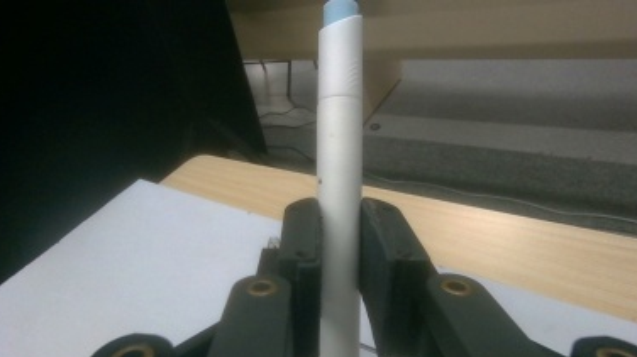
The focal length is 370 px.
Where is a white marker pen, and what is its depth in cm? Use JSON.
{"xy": [337, 170], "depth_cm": 9.1}
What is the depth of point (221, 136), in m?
1.372
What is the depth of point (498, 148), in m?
1.494
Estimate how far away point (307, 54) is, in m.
1.670
